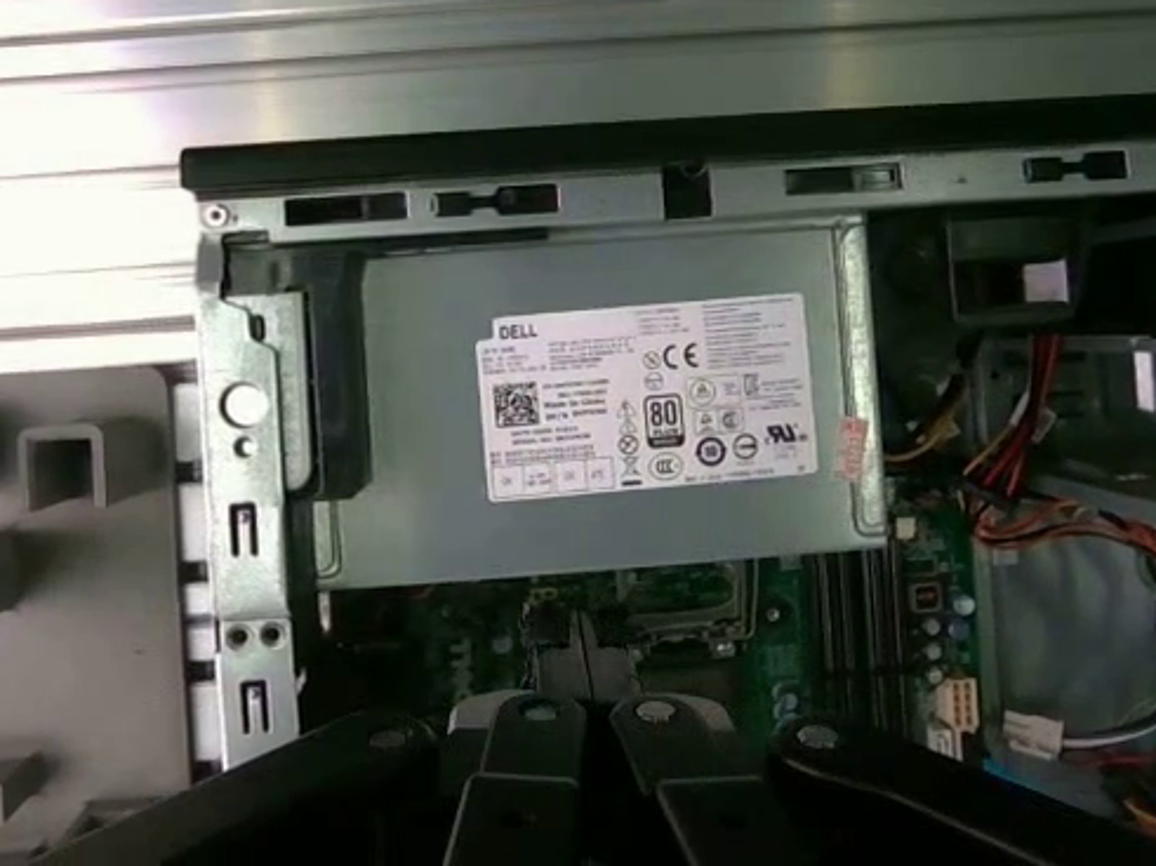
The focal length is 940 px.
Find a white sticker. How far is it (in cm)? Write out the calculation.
Position in the image: (646, 396)
Endpoints: (483, 411), (809, 383)
Span in pixels = √((809 − 483)² + (411 − 383)²) = 327 px
True span ≈ 7.6 cm
Depth = focal length × true span / span in pixels = 940 × 7.6 / 327 = 21.8 cm
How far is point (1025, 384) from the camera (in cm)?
35.7
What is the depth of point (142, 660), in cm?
35.9
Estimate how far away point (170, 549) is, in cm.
36.1
